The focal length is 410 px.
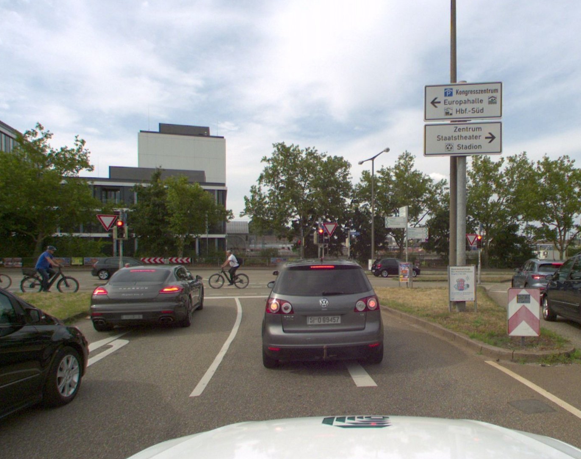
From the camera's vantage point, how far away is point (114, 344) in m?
7.99

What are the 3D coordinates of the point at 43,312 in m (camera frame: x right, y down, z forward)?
(-2.30, 0.80, 4.26)

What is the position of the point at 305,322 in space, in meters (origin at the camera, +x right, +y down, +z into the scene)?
(0.22, 1.22, 5.38)

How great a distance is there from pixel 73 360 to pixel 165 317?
412cm

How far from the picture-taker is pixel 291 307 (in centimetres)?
551

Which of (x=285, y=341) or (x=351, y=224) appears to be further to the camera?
(x=351, y=224)

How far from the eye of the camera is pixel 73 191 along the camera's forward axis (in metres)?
43.1

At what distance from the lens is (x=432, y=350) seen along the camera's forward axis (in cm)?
643

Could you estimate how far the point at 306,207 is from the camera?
4270 centimetres

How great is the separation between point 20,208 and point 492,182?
49.7 m

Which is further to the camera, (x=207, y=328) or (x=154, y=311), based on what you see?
(x=207, y=328)

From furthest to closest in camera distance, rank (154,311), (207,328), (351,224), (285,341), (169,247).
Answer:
(351,224), (169,247), (207,328), (154,311), (285,341)

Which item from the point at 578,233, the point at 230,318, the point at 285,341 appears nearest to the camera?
the point at 285,341

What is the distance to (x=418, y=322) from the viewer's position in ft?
29.3

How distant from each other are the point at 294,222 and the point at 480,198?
22.4 metres

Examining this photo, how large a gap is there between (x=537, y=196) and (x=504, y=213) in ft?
13.9

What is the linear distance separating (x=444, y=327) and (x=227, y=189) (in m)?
57.7

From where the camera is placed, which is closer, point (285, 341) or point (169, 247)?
point (285, 341)

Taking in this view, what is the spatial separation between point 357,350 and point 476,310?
560cm

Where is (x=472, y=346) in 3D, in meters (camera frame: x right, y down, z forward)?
(3.02, 1.90, 6.31)

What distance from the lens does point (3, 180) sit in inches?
1488

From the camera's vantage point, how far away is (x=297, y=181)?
44046mm

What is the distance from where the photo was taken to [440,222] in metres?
47.6
